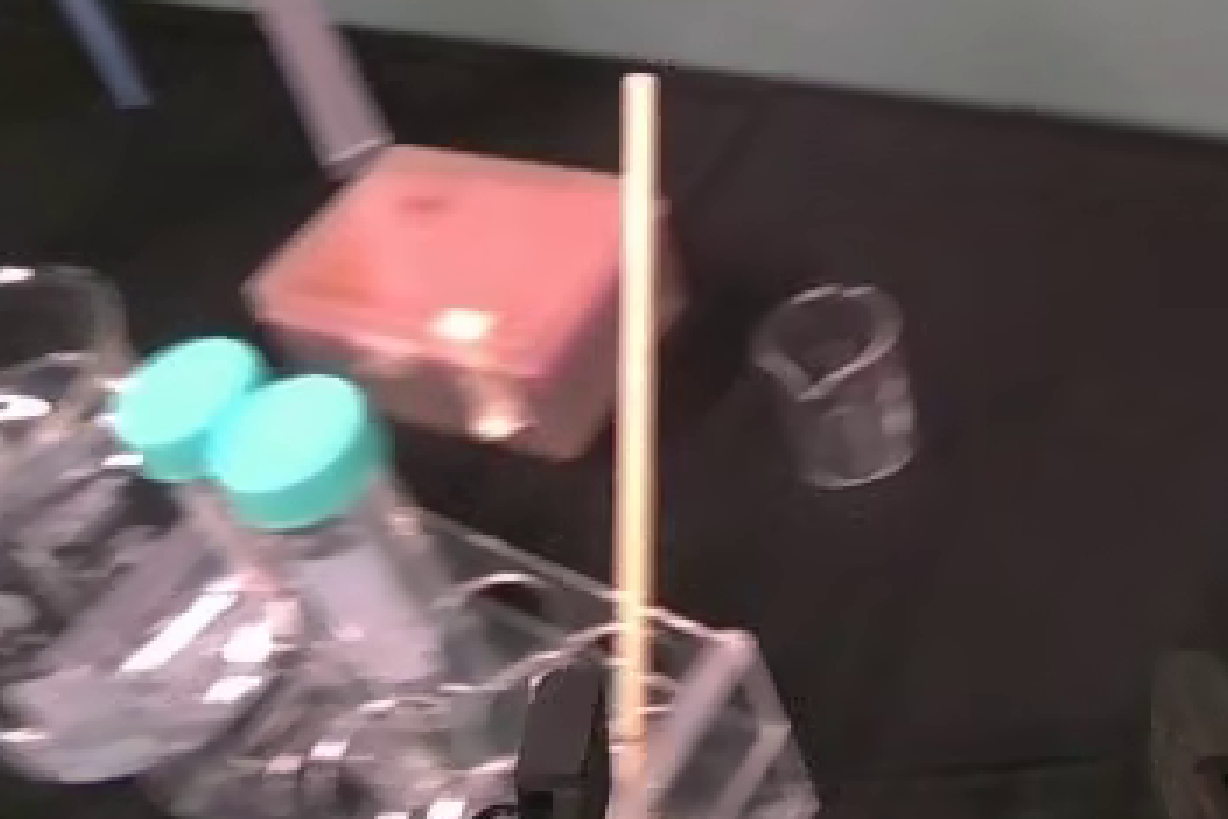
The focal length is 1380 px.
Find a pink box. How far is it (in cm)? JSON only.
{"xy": [449, 285], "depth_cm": 44.2}
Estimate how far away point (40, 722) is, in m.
0.357
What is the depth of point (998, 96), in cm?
91.3
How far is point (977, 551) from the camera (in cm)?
39.4
